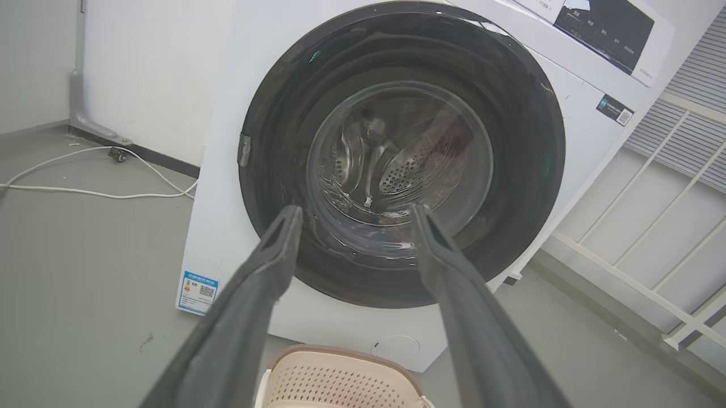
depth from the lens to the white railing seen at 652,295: 1.382 metres
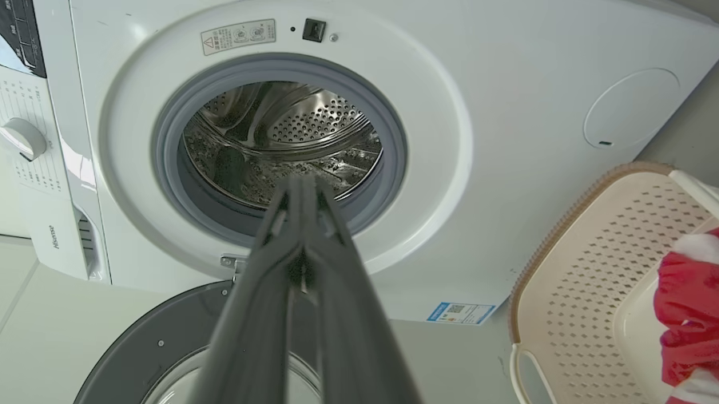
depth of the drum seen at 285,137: 0.929 metres
